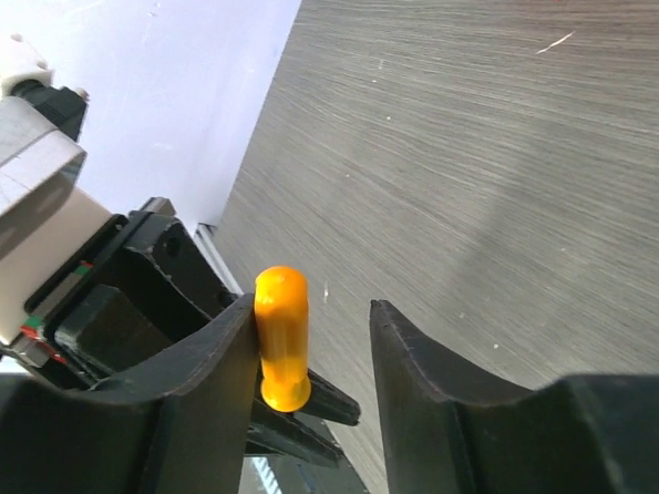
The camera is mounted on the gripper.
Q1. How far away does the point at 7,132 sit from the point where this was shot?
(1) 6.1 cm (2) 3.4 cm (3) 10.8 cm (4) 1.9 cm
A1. 3

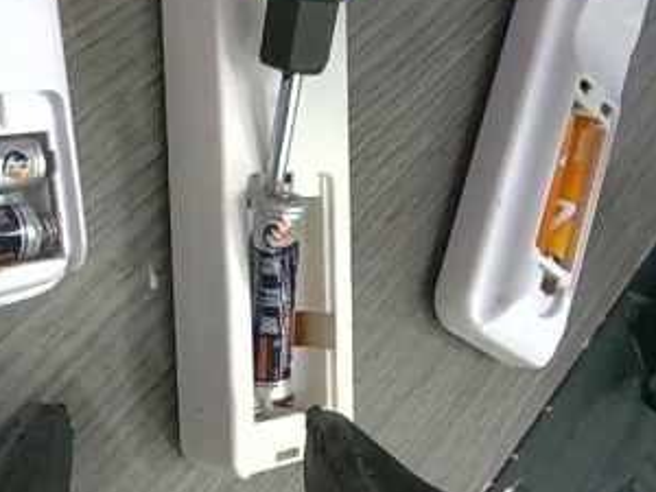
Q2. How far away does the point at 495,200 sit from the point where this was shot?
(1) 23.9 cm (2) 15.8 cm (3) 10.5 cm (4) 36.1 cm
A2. 1

